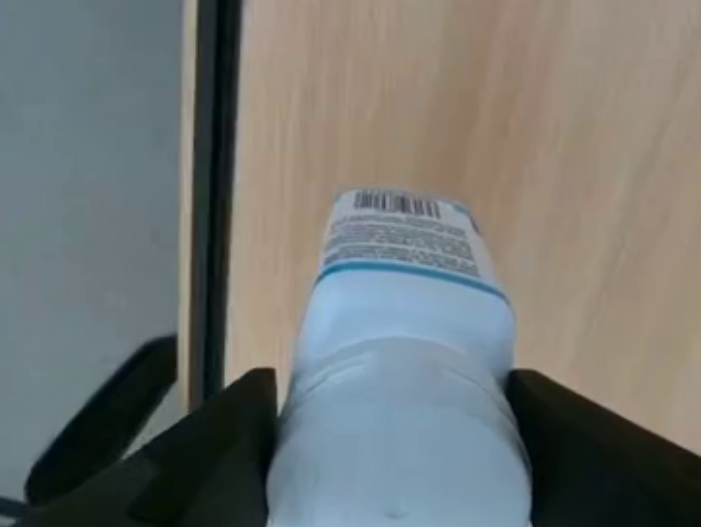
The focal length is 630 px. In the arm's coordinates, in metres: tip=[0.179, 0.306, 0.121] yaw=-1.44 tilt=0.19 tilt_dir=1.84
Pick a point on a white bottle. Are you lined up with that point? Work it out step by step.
White bottle: at (399, 473)
Spot straight below the gripper: (396, 398)
Error right in the image ~ 0.003 m
Error up in the image ~ 0.003 m
Image right, in the arm's axes = (cos(yaw), sin(yaw)) = (cos(-1.44), sin(-1.44)) = (0.130, -0.991)
Image up, in the arm's axes = (-sin(yaw), cos(yaw)) = (0.991, 0.130)
Move = error right * image right + error up * image up = 0.003 * (0.130, -0.991) + 0.003 * (0.991, 0.130) = (0.003, -0.003) m
Target = tip + move = (0.179, 0.306) + (0.003, -0.003) = (0.182, 0.303) m
Length of the move = sqrt(0.003**2 + (-0.003)**2) = 0.004 m
Lined up (within 0.02 m)? 0.004 < 0.02, so yes
